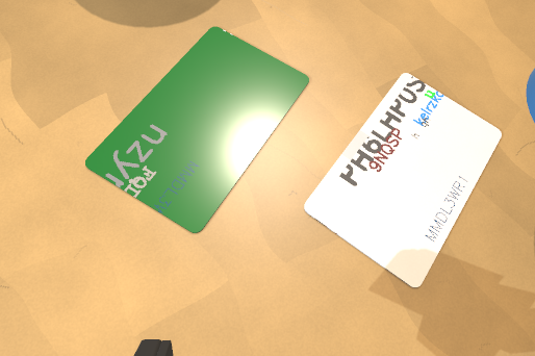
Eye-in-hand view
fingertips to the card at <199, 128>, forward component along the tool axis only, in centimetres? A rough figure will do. 10 cm
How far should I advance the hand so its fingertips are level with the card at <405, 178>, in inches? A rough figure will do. 4 in
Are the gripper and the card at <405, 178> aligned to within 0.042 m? Yes
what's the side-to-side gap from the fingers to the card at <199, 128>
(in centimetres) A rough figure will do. 6 cm left
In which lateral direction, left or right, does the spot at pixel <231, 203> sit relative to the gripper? Left
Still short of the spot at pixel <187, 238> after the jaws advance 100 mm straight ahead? No
